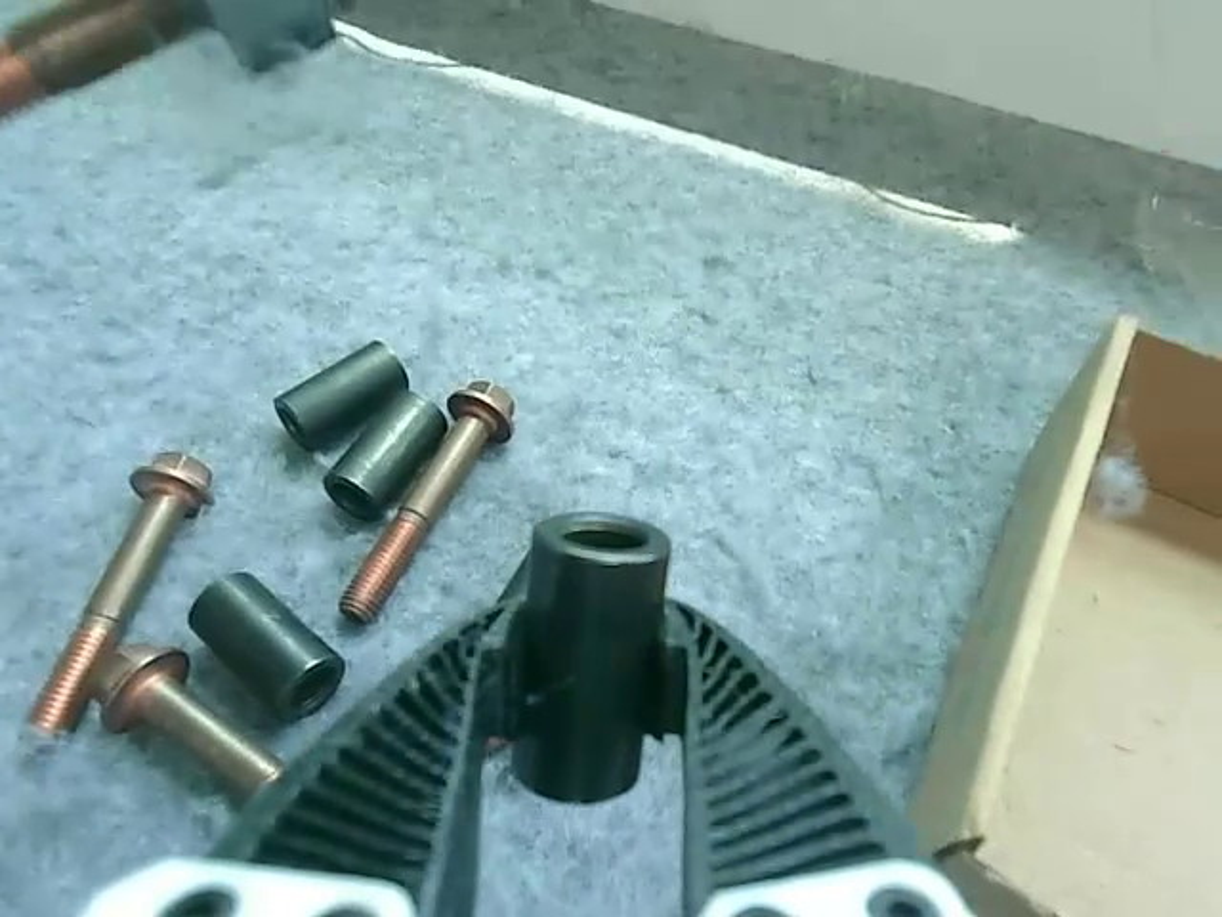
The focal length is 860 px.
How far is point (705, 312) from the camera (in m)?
0.295
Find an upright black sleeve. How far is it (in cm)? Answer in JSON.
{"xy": [587, 660], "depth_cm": 11.1}
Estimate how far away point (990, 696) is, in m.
0.159
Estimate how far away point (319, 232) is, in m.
0.308
